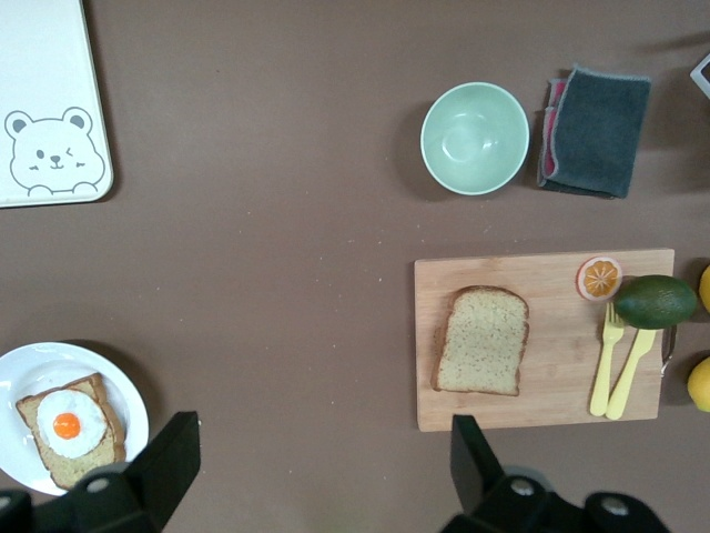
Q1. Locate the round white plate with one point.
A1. x=20, y=439

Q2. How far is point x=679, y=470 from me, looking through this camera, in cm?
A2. 60.8

